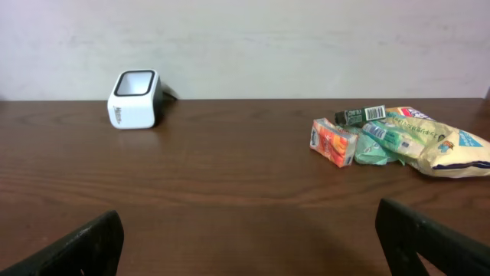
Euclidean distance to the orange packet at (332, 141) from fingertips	30.6 cm.
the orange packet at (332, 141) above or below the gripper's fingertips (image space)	Above.
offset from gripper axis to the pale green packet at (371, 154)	Right: 19.1 cm; down: 10.6 cm.
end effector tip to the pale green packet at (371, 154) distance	33.5 cm.
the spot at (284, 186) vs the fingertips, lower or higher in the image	Higher.
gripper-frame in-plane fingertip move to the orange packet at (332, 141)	Right: 13.2 cm; down: 8.8 cm.
